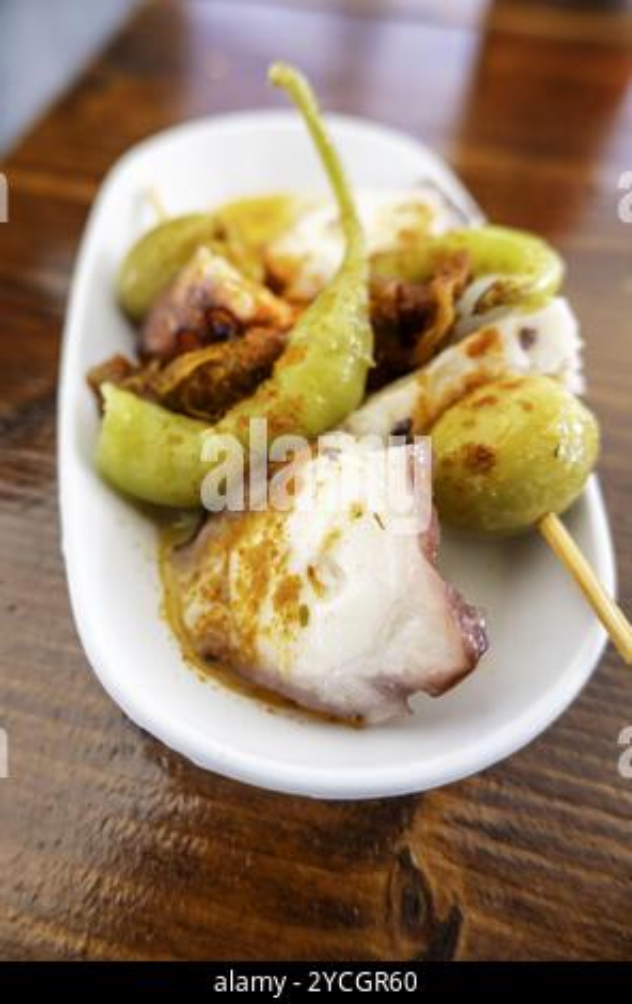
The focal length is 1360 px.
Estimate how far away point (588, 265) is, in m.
0.356
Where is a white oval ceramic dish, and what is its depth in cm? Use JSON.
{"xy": [124, 541], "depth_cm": 25.4}
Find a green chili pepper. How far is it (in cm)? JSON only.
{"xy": [291, 385], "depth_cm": 24.8}
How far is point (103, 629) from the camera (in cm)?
23.3
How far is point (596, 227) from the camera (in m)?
0.369
